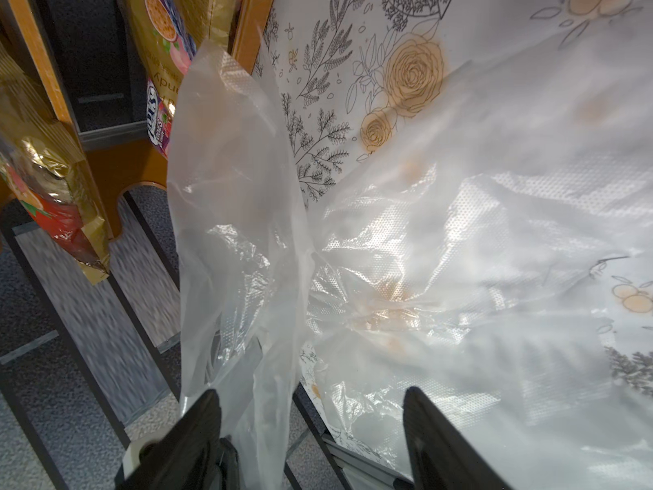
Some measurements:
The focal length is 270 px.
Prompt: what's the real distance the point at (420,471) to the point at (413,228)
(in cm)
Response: 16.2 centimetres

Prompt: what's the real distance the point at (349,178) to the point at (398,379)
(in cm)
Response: 21.9 centimetres

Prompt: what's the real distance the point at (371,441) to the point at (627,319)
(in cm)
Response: 37.9 centimetres

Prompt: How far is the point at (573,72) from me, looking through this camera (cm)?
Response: Close to 13.1 centimetres.

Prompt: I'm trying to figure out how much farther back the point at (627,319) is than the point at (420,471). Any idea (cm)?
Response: The point at (627,319) is farther by 7.2 centimetres.

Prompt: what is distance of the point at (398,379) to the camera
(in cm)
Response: 31.7 centimetres, roughly.

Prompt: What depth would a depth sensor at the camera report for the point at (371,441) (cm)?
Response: About 42.8 centimetres.

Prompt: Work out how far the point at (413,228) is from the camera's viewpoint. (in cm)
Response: It's roughly 22.1 centimetres from the lens.

